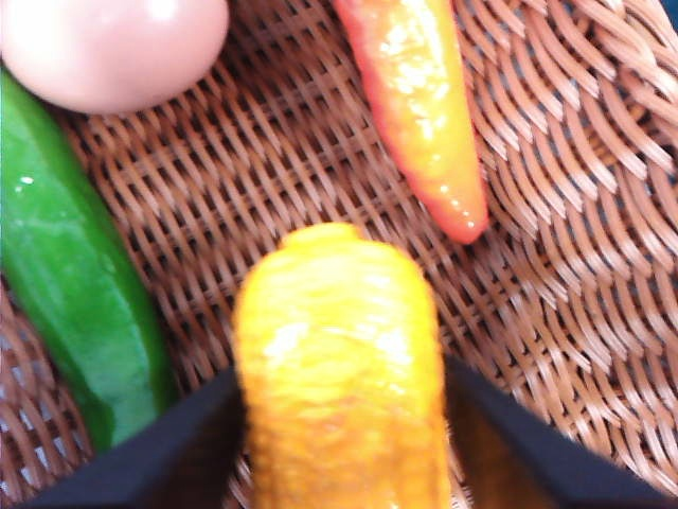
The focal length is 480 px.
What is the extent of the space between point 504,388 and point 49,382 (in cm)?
13.2

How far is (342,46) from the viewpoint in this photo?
0.153m

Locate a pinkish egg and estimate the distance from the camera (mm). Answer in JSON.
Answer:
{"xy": [107, 48], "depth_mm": 122}

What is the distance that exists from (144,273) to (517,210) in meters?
0.113

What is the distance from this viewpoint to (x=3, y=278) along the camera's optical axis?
13.3 centimetres

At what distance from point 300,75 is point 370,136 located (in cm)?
3.0

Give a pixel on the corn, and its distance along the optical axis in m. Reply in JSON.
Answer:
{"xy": [339, 362], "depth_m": 0.092}

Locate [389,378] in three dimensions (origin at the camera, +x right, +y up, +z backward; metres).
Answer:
(0.008, -0.024, -0.093)

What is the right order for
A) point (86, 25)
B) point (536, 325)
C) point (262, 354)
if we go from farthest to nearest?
1. point (536, 325)
2. point (86, 25)
3. point (262, 354)

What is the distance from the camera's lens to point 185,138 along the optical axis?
0.506ft

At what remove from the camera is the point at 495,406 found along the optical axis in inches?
3.67

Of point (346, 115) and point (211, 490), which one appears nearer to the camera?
point (211, 490)

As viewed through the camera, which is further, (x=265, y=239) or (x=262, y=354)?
(x=265, y=239)

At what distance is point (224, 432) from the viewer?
102 mm

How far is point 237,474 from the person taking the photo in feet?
0.477

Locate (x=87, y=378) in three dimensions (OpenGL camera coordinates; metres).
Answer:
(-0.068, -0.032, -0.126)

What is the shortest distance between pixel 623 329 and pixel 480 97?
0.072m

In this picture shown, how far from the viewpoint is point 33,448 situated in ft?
0.441

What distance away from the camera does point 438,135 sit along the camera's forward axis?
125 mm

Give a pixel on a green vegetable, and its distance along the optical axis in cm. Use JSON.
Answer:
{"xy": [74, 308], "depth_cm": 12.6}
